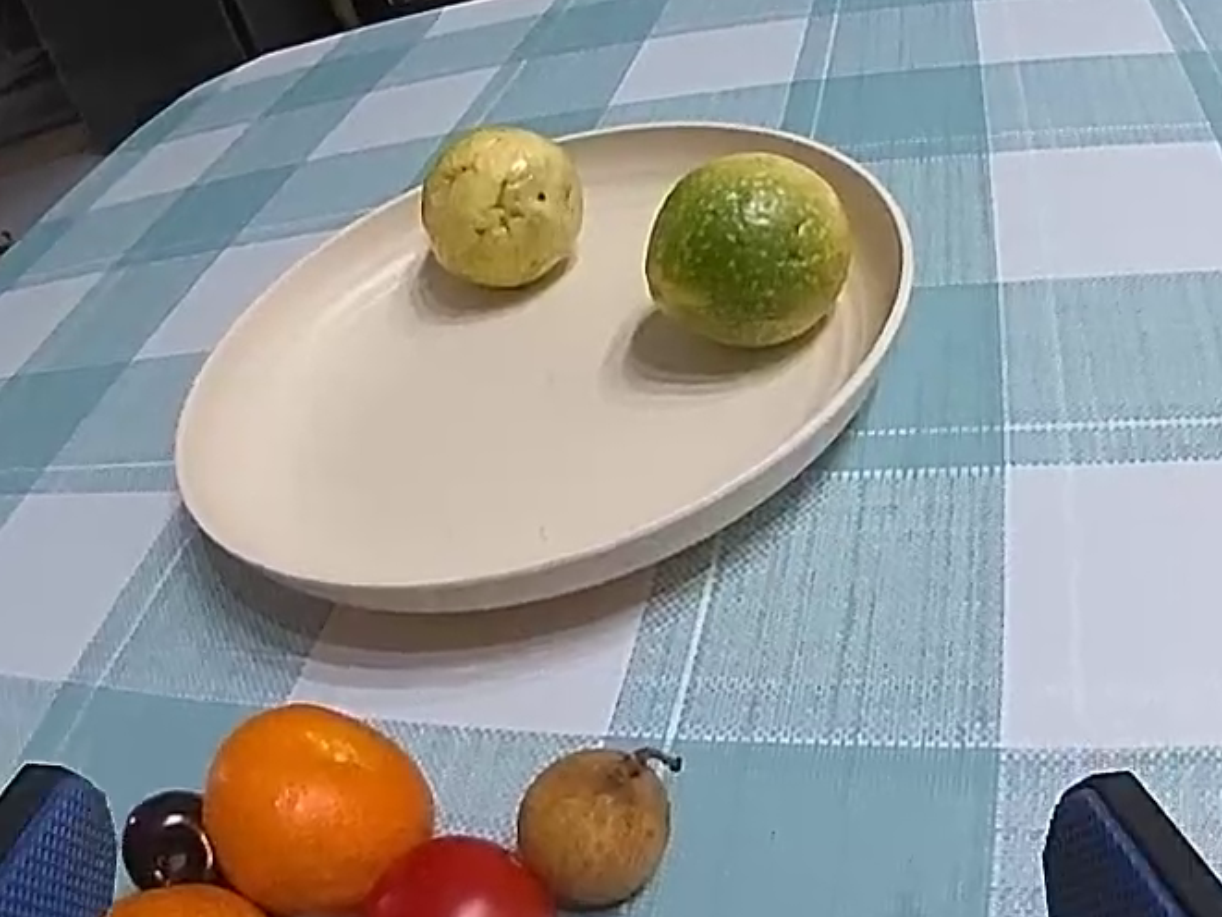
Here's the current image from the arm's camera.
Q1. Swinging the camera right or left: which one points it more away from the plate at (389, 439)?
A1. right

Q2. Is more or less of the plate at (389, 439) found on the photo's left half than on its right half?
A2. more

